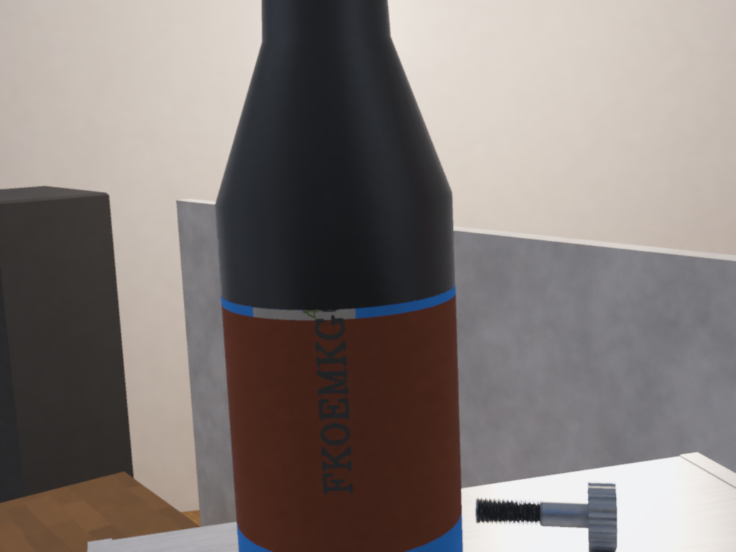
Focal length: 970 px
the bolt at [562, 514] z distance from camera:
13.7 inches.
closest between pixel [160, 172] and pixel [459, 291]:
Pixel [459, 291].
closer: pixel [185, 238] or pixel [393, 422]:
Pixel [393, 422].
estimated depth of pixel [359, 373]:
8.8 inches.
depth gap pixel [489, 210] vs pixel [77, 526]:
82.2 inches.
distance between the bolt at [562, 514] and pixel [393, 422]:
5.8 inches.
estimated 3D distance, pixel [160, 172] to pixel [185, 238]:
70.0 inches.
